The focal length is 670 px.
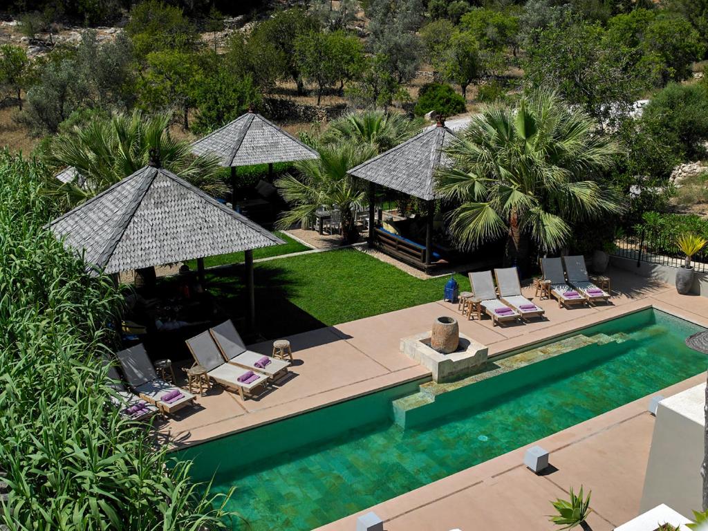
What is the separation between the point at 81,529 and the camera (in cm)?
578

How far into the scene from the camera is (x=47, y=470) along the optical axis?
6.74 metres

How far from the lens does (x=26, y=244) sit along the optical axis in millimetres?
10711

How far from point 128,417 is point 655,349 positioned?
10733 millimetres

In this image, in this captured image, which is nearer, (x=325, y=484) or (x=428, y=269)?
(x=325, y=484)

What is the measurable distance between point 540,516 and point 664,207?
1578cm

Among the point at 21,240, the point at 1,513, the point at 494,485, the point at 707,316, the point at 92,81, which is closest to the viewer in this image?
the point at 1,513

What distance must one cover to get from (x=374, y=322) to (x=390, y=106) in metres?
32.5

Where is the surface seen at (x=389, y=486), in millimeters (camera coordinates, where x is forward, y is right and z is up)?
(9422, 502, -3115)

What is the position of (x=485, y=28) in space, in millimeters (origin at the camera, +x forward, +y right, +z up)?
(54688, 10724, 19383)

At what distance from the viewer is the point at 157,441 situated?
974 centimetres

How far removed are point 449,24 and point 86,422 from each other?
5434 centimetres

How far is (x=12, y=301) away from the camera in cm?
980

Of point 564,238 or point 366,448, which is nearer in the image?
point 366,448

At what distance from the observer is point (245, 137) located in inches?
805

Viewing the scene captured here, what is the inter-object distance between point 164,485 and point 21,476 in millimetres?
1616

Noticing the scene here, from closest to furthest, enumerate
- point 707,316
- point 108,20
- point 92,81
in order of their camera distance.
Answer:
point 707,316
point 92,81
point 108,20

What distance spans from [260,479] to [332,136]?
1396 centimetres

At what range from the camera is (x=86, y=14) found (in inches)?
2312

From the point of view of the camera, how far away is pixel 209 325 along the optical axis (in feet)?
42.0

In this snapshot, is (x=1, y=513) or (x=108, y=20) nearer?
(x=1, y=513)

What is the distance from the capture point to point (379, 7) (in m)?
62.1

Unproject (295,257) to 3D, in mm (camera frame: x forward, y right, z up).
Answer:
(18688, -1634, 222)
